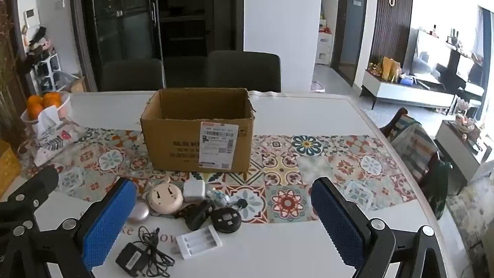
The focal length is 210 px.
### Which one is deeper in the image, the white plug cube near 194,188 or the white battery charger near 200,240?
white plug cube

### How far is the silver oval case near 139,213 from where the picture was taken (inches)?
14.3

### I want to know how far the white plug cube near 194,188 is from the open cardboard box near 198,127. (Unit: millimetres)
127

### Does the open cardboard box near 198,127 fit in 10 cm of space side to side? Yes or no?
no

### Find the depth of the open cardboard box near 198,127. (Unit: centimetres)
41.6

